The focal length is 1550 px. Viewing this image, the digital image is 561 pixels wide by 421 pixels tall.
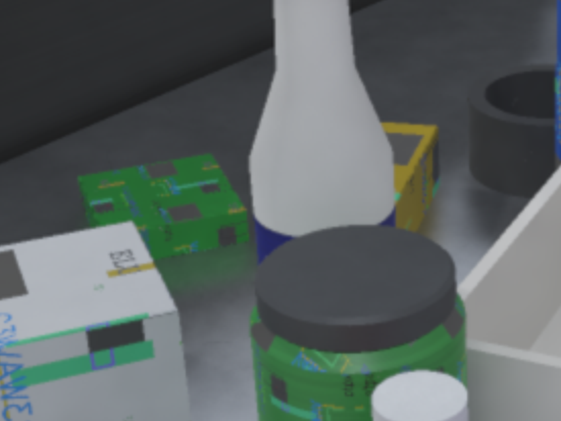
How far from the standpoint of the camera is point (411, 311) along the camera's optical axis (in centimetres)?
55.2

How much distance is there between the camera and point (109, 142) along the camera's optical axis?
40.44 inches

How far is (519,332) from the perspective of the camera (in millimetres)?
740

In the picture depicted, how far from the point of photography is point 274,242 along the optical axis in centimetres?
65.2

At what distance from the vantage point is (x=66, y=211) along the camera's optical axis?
941 millimetres

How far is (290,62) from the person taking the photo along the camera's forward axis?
2.052 ft

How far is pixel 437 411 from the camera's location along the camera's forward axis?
0.477 m

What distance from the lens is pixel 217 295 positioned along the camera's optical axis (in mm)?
838

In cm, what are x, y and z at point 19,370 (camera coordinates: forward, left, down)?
(68.7, 11.0, 6.8)
